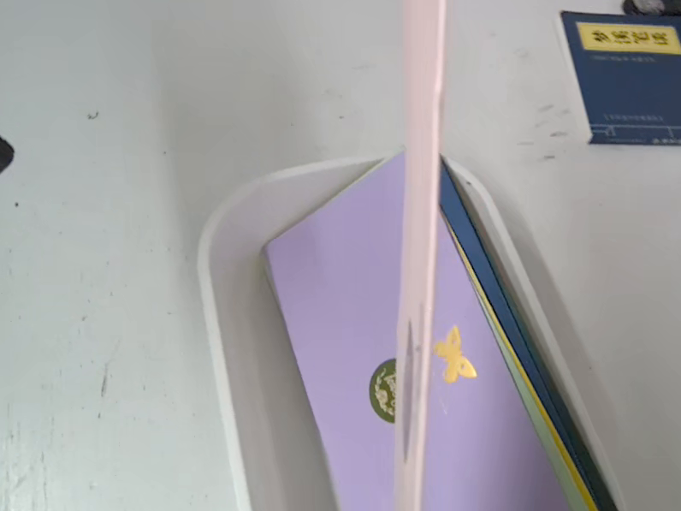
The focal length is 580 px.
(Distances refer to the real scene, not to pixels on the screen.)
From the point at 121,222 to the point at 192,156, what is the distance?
64 millimetres

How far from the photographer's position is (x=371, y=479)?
289 mm

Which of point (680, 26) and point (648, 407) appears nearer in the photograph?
point (648, 407)

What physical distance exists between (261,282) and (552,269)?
193mm

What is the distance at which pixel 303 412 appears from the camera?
0.329m

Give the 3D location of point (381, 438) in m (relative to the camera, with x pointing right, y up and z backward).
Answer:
(0.023, -0.086, -0.290)

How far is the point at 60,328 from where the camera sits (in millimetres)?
349

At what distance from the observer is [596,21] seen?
487mm

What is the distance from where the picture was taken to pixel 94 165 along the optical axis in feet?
1.324

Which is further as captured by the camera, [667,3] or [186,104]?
[667,3]

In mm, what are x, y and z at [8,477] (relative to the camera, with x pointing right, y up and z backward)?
(-166, -105, -312)

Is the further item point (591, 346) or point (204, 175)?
point (204, 175)

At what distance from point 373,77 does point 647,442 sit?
0.309 m

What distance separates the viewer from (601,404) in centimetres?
33.6

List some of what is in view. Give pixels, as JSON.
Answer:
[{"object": "pink envelope", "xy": [423, 100]}]

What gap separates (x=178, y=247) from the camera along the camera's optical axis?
0.376 metres

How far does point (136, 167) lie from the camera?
1.325 ft

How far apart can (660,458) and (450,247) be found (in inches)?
7.00
